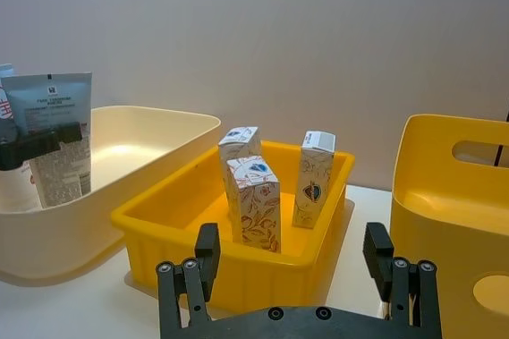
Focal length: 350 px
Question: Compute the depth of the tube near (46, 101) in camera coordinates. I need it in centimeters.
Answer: About 35.2 cm.

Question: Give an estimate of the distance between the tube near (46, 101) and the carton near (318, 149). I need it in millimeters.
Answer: I get 282 mm.

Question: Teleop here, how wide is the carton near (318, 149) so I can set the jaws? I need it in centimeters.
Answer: Close to 3.3 cm.

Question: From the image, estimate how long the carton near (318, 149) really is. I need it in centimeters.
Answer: close to 11.2 cm

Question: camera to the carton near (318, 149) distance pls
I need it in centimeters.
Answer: I'd estimate 37.1 cm.

